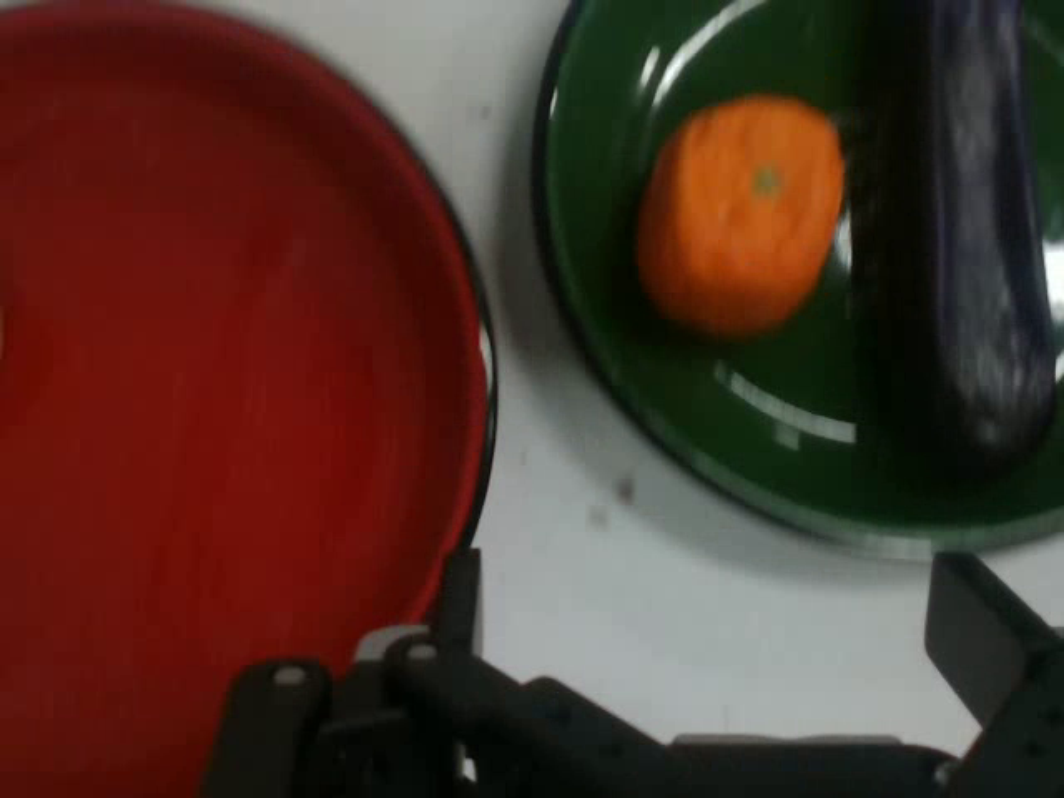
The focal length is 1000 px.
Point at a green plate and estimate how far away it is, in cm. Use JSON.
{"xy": [617, 331], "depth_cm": 30.6}
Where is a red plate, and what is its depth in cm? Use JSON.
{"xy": [215, 418], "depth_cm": 31.6}
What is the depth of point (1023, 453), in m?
0.279
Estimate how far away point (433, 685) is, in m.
0.122
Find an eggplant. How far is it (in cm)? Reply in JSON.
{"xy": [965, 250], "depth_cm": 28.7}
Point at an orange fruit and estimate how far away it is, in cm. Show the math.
Pixel: (735, 213)
Endpoints: (705, 334), (771, 96)
Apparent size = sqrt((771 - 705)**2 + (334 - 96)**2) = 247 px
Real size ~ 7.0 cm
Distance = focal length * real size / apparent size = 1000 * 7.0 / 247 = 28.3 cm
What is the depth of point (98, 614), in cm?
30.8
